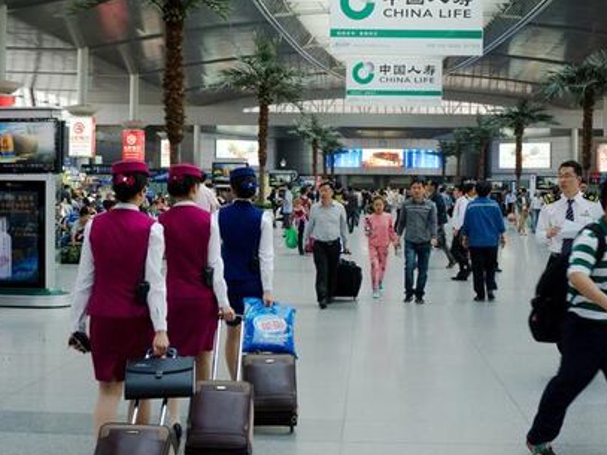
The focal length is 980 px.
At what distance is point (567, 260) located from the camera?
5486mm

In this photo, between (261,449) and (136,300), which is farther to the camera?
(261,449)

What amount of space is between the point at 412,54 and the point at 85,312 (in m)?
13.9

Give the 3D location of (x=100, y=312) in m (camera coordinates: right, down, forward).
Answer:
(-1.02, 0.43, 4.93)

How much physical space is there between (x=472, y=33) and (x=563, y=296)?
520 inches

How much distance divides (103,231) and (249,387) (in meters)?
1.24

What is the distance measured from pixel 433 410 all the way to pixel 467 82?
65.4 m

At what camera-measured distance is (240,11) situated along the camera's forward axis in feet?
126

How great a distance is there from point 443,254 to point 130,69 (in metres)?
31.5

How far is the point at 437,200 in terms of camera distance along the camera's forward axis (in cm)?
2234

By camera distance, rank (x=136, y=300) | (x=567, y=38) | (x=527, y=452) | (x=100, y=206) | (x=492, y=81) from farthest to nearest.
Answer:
(x=492, y=81) → (x=567, y=38) → (x=100, y=206) → (x=527, y=452) → (x=136, y=300)

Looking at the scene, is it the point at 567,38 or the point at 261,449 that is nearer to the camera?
the point at 261,449

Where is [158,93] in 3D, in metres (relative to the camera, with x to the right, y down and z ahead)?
(-10.13, -9.40, 68.40)

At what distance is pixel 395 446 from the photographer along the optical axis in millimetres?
5838

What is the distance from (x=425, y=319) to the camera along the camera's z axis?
11924mm

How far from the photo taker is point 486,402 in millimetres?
7176

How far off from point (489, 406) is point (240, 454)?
245 centimetres

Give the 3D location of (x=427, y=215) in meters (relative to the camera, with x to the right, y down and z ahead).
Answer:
(1.73, -0.17, 13.68)

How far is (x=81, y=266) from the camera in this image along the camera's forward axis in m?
5.09

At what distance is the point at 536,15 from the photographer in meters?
38.0

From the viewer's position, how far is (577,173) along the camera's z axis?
27.6 ft

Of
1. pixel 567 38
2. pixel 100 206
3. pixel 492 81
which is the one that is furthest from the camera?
pixel 492 81

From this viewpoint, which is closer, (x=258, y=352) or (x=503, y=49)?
(x=258, y=352)
